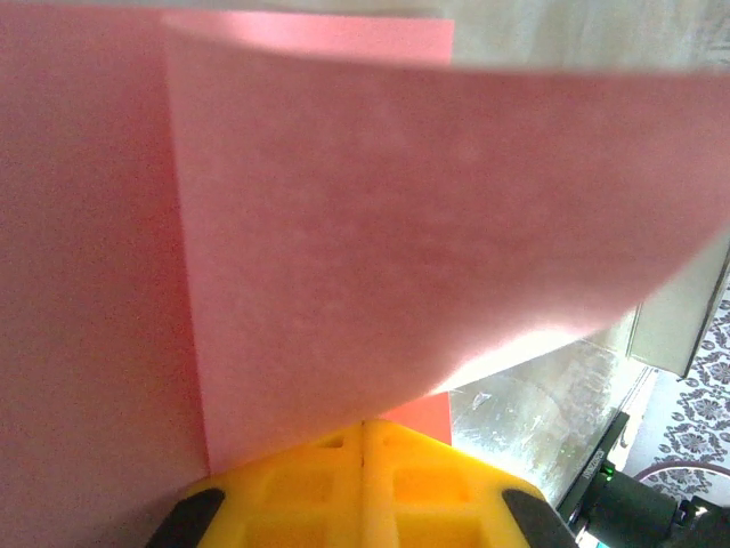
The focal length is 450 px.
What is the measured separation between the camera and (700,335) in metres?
0.302

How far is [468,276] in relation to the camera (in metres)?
0.074

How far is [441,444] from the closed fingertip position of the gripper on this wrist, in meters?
0.021

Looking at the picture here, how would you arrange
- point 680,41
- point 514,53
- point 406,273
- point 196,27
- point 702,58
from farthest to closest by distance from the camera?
point 702,58 > point 680,41 > point 514,53 > point 406,273 > point 196,27

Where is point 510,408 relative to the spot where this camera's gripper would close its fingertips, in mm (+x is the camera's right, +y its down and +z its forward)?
(58, 15, 77)

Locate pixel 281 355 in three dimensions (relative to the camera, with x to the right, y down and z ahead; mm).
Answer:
(-11, 12, 67)

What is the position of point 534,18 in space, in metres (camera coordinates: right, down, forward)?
(0.038, -0.056, 0.096)

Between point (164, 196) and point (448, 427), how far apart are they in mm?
85

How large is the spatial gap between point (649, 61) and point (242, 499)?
0.638 feet

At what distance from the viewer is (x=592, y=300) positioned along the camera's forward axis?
3.57 inches

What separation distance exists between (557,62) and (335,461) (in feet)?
0.345

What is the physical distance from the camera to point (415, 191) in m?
0.064

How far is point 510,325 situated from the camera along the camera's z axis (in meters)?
0.084

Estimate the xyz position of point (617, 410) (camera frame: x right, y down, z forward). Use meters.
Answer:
(0.254, 0.129, 0.433)

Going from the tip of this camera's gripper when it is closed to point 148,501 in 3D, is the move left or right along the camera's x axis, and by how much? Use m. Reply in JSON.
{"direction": "left", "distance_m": 0.029}

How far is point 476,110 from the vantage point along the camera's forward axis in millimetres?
64

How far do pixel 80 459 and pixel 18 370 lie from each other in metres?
0.014

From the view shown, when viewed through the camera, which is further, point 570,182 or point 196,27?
point 570,182

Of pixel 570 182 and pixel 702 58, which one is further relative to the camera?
pixel 702 58

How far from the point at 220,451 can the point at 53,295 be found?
3.5 centimetres

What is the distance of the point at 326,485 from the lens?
2.71 inches

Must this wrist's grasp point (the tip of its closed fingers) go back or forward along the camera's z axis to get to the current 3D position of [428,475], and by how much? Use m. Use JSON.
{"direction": "back", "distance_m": 0.022}

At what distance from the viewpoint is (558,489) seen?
1.040 feet

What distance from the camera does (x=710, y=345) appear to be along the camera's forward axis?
576mm

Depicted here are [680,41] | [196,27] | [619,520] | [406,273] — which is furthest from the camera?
[619,520]

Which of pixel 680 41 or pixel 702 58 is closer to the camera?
pixel 680 41

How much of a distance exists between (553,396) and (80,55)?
22.6 centimetres
